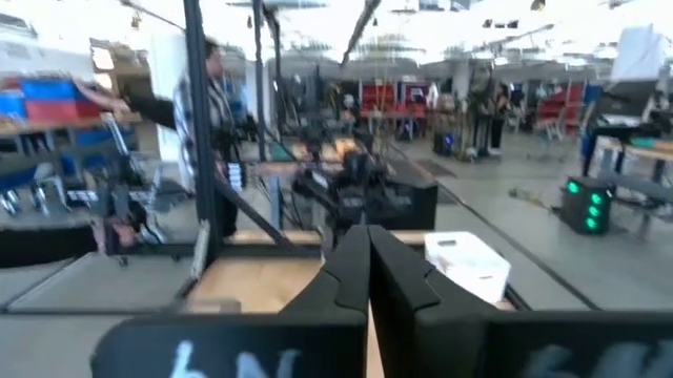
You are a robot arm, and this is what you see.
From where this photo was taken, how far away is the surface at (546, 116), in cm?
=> That's 549 cm.
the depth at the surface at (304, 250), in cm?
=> The surface at (304, 250) sits about 96 cm away.
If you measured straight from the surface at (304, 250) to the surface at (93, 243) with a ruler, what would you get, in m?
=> It comes to 0.55 m.
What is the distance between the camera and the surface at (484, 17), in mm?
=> Its depth is about 5182 mm.
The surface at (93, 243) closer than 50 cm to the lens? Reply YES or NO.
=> NO
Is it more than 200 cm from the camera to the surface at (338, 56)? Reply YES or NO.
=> YES
